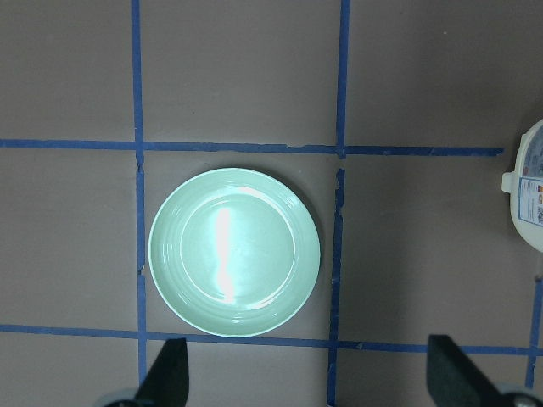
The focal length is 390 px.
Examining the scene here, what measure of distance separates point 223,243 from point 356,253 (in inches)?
6.42

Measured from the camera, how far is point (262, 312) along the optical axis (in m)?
0.481

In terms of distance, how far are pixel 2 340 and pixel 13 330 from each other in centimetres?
2.2

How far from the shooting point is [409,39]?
0.445 m

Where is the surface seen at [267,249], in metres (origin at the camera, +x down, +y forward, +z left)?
(0.057, 0.478, 0.009)

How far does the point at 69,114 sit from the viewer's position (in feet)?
1.562

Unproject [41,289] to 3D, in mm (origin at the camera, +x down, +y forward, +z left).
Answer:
(113, 506, 303)

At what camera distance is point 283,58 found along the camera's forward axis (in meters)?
0.455

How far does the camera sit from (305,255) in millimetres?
471

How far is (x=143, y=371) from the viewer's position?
513mm

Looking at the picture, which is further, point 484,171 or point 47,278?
point 47,278

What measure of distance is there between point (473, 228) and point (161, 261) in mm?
376

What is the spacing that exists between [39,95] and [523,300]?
2.099ft

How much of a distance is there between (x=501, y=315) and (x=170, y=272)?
40.7cm

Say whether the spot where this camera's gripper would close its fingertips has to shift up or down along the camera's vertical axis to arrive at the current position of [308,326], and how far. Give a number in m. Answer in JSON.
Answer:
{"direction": "down", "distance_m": 0.097}

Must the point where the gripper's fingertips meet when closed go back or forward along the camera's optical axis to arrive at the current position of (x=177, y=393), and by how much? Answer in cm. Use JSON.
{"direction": "back", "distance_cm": 2.7}

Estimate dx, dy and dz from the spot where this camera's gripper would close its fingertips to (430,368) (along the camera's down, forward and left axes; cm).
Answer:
(0.3, -1.5, -4.6)

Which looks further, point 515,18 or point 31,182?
point 31,182

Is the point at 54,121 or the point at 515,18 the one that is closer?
the point at 515,18

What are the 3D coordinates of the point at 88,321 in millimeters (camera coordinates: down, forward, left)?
(155, 508, 242)

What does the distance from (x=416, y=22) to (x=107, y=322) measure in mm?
524

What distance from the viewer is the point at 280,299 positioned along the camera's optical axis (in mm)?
479

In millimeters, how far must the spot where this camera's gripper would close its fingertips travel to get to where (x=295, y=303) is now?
319

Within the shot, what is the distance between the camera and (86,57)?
466mm

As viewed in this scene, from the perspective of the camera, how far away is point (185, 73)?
1.519ft
